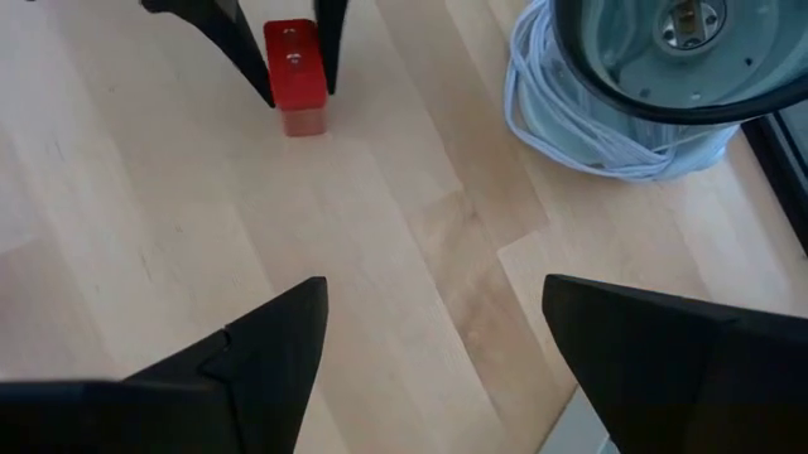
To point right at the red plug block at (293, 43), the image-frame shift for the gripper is up.
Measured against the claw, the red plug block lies left.
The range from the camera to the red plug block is 8in.
